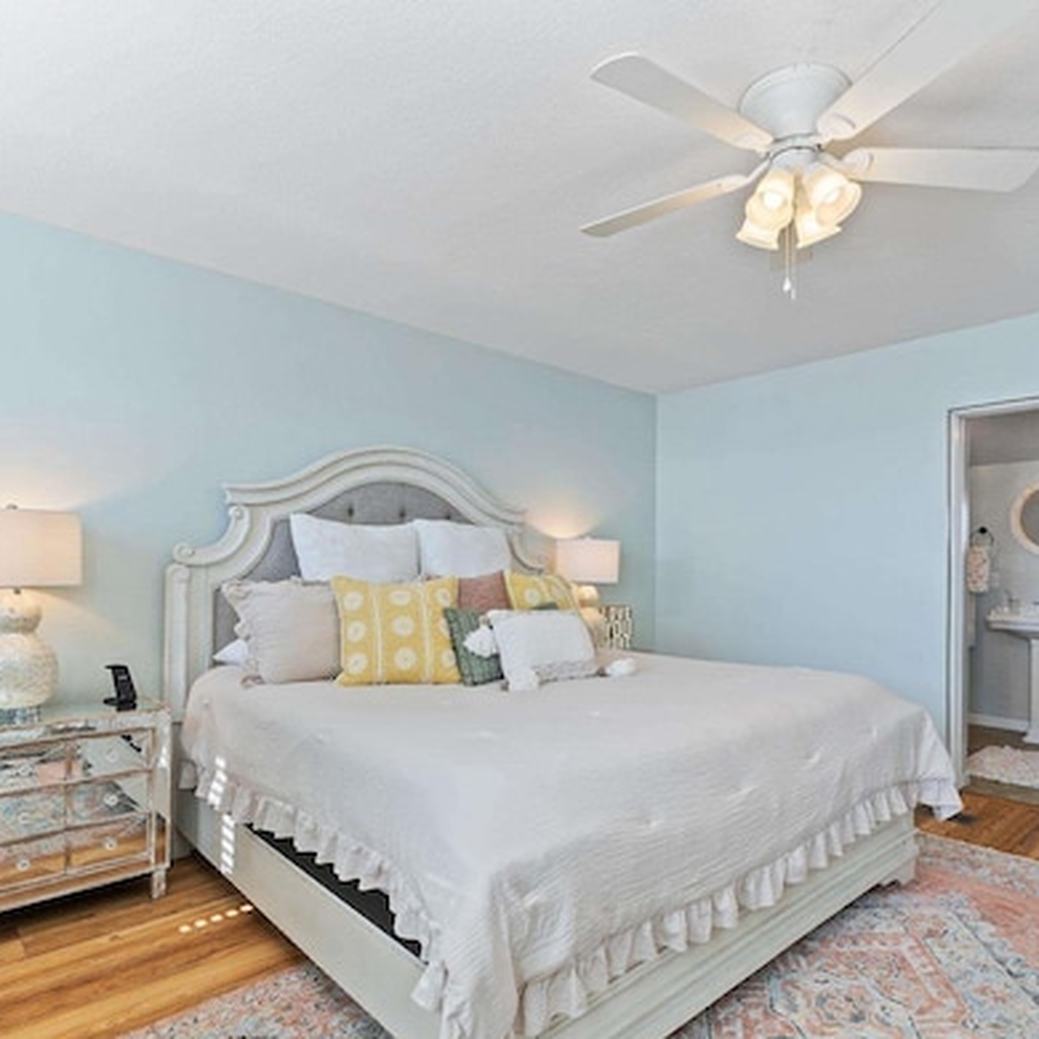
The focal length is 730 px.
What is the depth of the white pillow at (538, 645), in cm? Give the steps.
Opposite edges: (498, 650), (596, 650)
Physical size: about 36.9 cm
Size in pixels = 596 - 498 = 98 px
Distance = focal length * physical size / size in pixels = 730 * 36.9 / 98 = 274.9 cm
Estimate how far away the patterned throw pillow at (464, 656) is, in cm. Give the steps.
Opposite edges: (463, 608), (483, 685)
Physical size: about 29.5 cm
Size in pixels = sqrt((483 - 463)^2 + (685 - 608)^2) = 80 px
Distance = focal length * physical size / size in pixels = 730 * 29.5 / 80 = 269.2 cm
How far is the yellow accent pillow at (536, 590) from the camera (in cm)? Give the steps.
Opposite edges: (505, 590), (574, 590)
Physical size: about 29.9 cm
Size in pixels = 574 - 505 = 69 px
Distance = focal length * physical size / size in pixels = 730 * 29.9 / 69 = 316.3 cm
